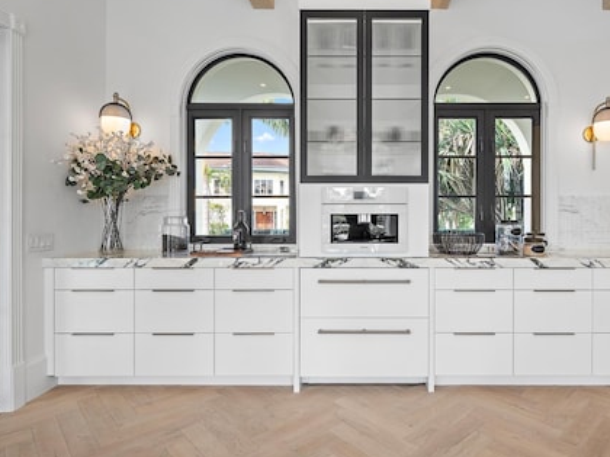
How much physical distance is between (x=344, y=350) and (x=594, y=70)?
2.98 meters

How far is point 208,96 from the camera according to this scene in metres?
3.87

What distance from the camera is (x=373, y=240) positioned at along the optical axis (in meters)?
3.03

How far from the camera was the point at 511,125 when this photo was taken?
3519mm

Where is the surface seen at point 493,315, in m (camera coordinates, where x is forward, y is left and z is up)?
(2.76, -1.25, -0.58)

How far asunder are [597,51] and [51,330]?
4559mm

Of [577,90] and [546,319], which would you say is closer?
[546,319]

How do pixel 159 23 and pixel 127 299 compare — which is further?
pixel 159 23

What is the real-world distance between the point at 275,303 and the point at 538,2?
3.16 metres

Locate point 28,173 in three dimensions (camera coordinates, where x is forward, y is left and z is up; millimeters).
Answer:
(3028, 1712, 352)

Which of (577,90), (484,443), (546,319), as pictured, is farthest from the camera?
(577,90)

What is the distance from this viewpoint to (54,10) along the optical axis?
3219mm

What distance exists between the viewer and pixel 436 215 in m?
3.59

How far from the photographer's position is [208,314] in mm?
3028

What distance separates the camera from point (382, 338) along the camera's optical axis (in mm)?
2864

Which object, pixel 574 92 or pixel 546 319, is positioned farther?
pixel 574 92

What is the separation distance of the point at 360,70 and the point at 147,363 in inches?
97.1

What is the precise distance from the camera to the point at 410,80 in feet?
9.87

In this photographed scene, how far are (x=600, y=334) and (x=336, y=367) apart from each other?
5.83ft

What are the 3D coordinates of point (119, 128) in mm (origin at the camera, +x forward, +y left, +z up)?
(3546, 1379, 767)

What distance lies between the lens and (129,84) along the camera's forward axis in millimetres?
3761

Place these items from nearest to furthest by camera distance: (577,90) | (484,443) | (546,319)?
(484,443) → (546,319) → (577,90)

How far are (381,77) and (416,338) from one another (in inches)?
72.0
